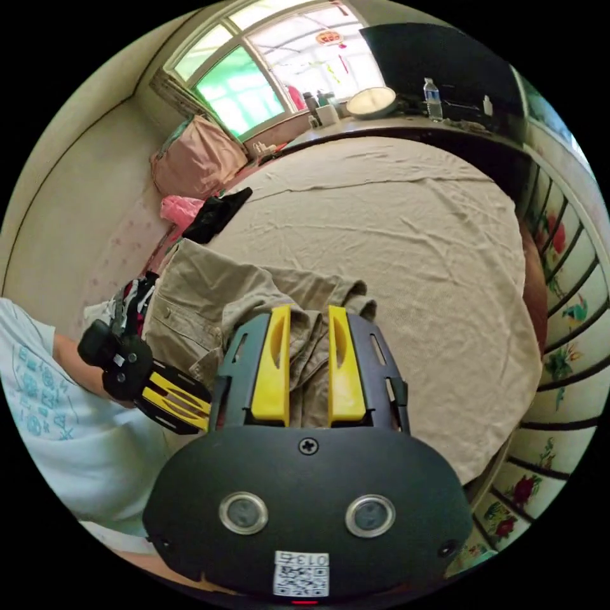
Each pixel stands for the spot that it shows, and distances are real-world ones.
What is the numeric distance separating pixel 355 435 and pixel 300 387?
0.510 feet

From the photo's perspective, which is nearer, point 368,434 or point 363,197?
point 368,434

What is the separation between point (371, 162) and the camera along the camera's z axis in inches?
14.69

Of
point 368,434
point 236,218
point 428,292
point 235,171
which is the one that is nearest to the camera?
point 368,434

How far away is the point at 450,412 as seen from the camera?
0.12m

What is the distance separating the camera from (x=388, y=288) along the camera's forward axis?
0.21 metres

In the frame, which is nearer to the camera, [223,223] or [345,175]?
[345,175]

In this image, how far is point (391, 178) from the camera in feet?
1.02

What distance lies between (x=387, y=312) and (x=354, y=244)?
12.7cm

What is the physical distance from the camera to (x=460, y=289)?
6.69 inches

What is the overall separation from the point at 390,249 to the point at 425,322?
0.396 feet

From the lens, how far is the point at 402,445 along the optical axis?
42 millimetres

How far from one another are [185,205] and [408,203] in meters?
1.13

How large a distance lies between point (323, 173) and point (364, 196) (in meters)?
0.21

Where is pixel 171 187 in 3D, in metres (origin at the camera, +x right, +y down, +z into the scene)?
(-1.503, -1.359, 1.363)

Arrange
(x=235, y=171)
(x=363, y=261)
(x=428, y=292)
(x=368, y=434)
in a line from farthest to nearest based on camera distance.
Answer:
(x=235, y=171) > (x=363, y=261) > (x=428, y=292) > (x=368, y=434)

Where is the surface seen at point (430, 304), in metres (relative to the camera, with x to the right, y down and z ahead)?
(0.150, -0.006, 0.182)

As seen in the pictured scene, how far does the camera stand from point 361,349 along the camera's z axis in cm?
8.3

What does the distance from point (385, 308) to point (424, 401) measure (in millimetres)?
115

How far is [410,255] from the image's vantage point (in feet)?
0.72

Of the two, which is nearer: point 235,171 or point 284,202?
point 284,202

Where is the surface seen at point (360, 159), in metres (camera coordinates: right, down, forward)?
(0.163, -0.440, 0.400)

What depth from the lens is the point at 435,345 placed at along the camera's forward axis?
0.16m
